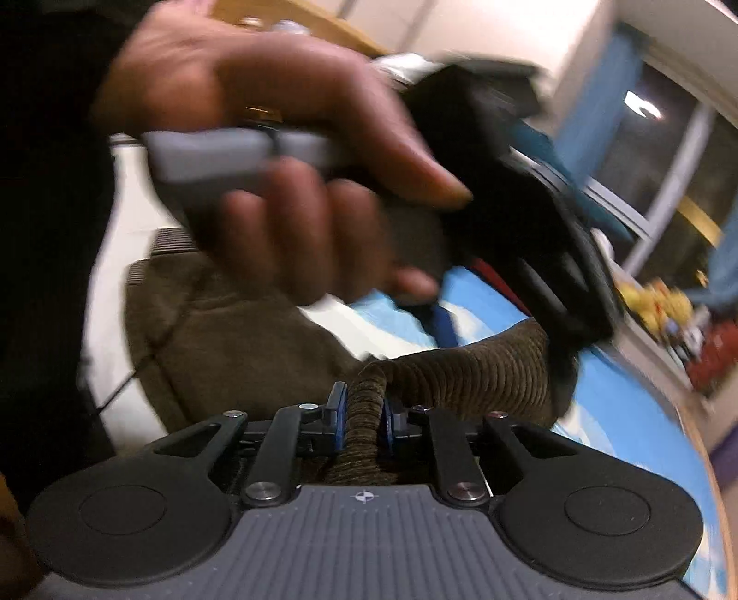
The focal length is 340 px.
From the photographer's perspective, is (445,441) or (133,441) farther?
(133,441)

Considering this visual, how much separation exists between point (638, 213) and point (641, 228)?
0.106 m

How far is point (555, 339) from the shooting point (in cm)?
13.1

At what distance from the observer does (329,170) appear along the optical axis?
4.06 inches

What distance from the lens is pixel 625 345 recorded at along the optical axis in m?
1.155

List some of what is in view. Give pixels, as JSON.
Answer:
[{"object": "olive-brown ribbed corduroy pants", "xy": [240, 333]}]

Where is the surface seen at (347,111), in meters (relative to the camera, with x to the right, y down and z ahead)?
(-0.006, -0.062, 0.095)

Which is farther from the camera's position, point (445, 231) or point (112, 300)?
point (112, 300)

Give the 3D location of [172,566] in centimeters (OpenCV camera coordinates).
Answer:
(-2.8, 3.7, 3.4)

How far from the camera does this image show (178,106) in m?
0.078

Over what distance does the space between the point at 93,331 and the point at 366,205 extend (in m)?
0.317

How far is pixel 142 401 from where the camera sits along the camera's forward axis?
242 millimetres

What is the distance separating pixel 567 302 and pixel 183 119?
152 millimetres

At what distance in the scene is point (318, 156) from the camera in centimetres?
9.9

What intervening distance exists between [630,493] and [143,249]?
51.0 centimetres

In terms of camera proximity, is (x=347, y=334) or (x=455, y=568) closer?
(x=455, y=568)

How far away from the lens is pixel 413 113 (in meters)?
0.116

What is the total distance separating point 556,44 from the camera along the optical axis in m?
1.370
